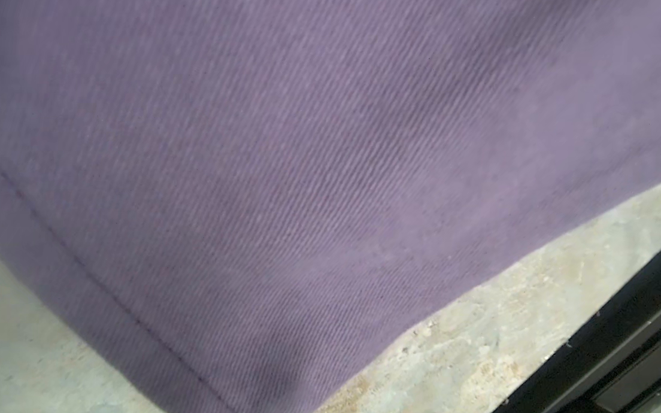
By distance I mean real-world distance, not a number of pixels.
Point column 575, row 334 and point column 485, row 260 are 6.9 centimeters apart.
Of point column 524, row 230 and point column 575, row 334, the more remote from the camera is point column 575, row 334.
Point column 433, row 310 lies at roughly 14.2 centimeters from the camera.
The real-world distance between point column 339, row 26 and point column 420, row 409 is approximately 14.5 centimeters.
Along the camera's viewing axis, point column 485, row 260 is 13.6 centimeters out.
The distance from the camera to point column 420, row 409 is 16.8 centimeters.
